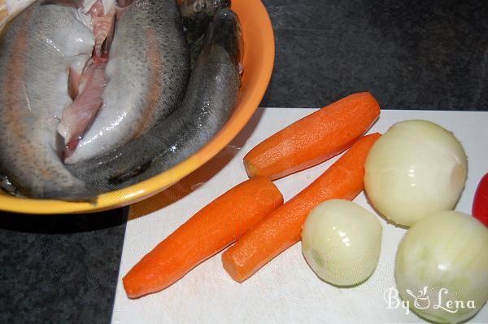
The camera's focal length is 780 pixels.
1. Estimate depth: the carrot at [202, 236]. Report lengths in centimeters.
56.2 centimeters
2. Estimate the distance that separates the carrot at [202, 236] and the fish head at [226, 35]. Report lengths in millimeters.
155 millimeters
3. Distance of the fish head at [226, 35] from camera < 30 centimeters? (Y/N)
N
